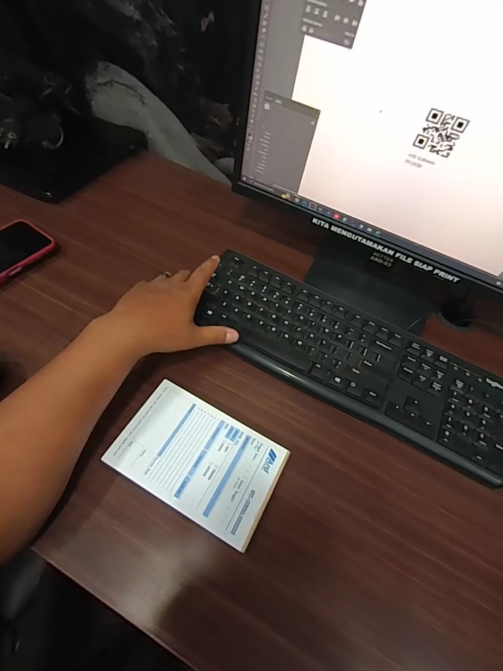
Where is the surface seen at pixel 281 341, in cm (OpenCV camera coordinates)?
(3.8, 0.7, 42.3)

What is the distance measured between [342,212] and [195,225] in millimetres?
262

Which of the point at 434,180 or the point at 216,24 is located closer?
the point at 434,180

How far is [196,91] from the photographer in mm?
559

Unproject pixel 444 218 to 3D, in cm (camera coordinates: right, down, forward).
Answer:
(23.4, -14.2, 39.5)

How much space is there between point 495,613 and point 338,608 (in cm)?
15.4

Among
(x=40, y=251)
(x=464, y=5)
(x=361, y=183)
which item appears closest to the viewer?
(x=464, y=5)

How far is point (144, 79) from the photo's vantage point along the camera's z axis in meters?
0.59

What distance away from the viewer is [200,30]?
49.1 cm

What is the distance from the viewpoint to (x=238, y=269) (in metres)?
0.48

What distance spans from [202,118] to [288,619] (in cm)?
72.0

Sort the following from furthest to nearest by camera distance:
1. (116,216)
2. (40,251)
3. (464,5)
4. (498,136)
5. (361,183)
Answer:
(116,216), (40,251), (361,183), (498,136), (464,5)

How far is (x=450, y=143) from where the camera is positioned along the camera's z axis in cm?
34.3

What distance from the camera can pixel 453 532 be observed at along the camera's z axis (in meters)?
0.34

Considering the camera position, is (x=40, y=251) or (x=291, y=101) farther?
(x=40, y=251)

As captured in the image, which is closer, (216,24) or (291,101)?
(291,101)

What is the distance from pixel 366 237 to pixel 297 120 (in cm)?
17.4

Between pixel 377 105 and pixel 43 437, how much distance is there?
1.506ft

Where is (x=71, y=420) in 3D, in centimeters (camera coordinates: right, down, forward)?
(-16.1, 7.6, 29.1)

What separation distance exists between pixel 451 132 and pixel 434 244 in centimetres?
12.7

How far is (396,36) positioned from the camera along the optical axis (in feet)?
1.00

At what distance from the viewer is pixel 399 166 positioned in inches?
14.92

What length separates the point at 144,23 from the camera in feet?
1.70
